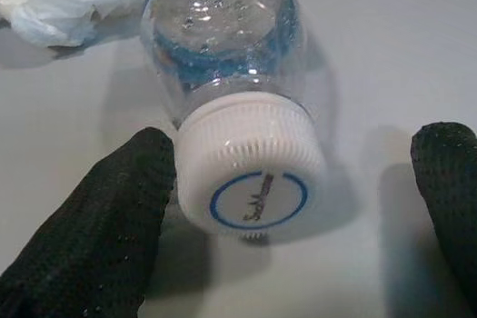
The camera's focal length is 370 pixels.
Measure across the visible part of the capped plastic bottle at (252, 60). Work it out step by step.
True size ~ 4.3 cm
Opposite edges: (160, 82), (304, 49)
Size in pixels = sqrt((304 - 160)**2 + (82 - 49)**2) = 148 px
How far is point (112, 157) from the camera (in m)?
0.08
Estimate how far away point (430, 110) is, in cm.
12.9
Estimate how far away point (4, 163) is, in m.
0.12
